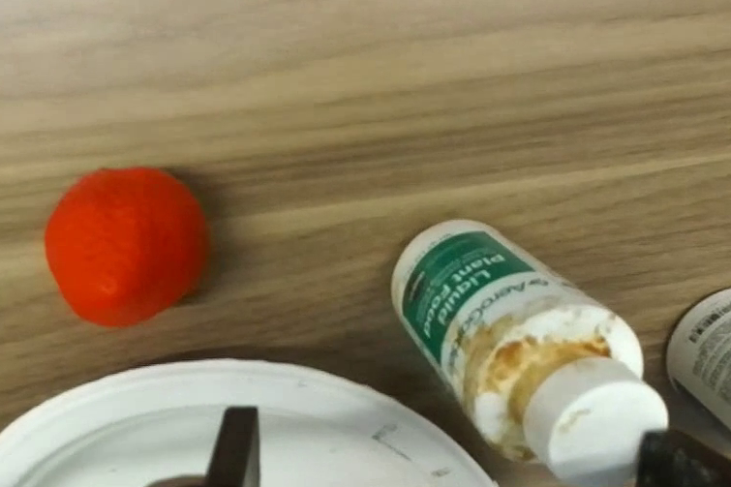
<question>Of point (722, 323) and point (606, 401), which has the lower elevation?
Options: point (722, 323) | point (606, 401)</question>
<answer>point (722, 323)</answer>
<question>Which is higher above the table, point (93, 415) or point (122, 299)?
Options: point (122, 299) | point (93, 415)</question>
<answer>point (122, 299)</answer>
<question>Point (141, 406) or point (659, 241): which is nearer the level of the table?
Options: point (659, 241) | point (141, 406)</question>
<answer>point (659, 241)</answer>
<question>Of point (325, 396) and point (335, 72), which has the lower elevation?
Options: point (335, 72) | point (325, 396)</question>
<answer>point (335, 72)</answer>
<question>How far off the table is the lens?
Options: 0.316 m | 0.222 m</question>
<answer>0.222 m</answer>
